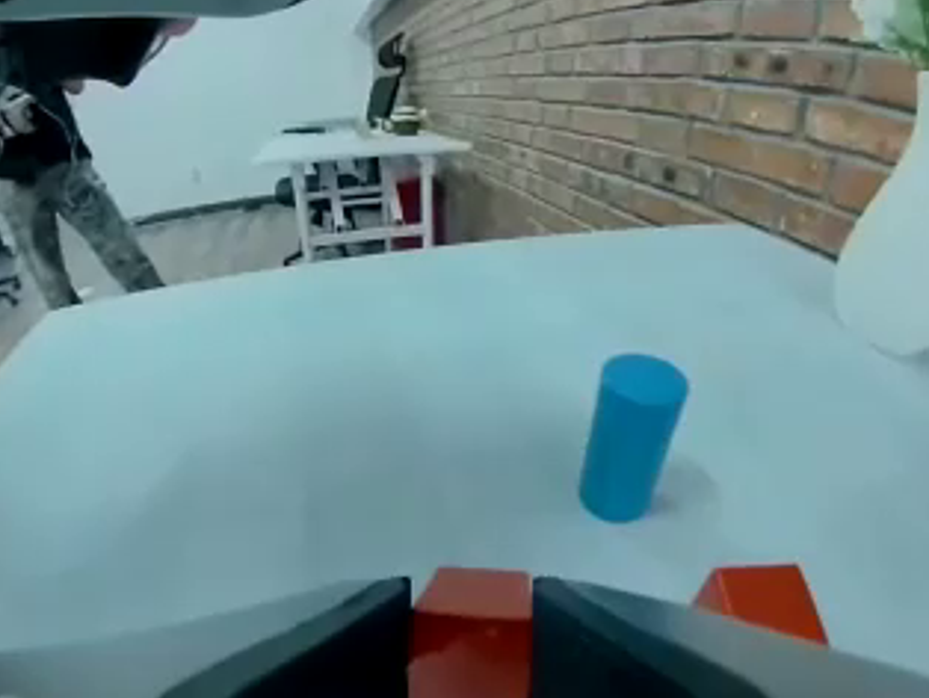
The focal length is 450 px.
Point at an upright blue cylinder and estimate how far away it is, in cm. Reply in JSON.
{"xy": [628, 436], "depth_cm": 14.7}
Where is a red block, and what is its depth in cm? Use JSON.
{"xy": [468, 675], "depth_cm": 10.1}
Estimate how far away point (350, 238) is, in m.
1.220
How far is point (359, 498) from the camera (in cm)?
17.7
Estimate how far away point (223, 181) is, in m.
3.232
